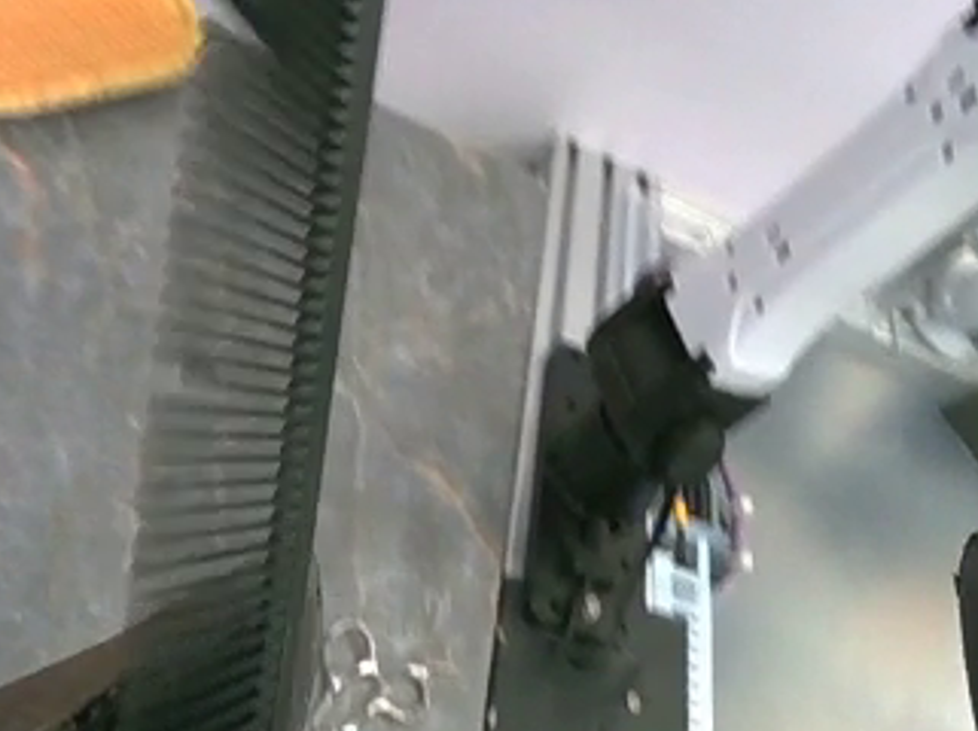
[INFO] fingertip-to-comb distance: 69 millimetres
